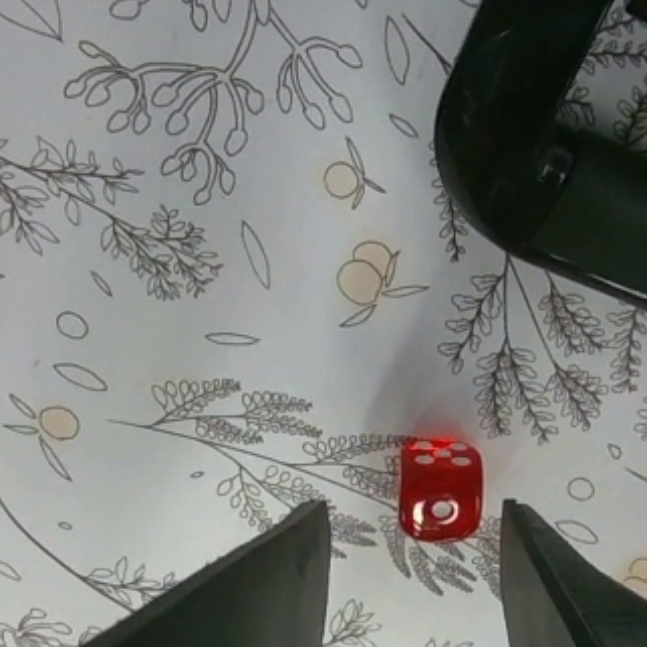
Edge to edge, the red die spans 1.7 cm.
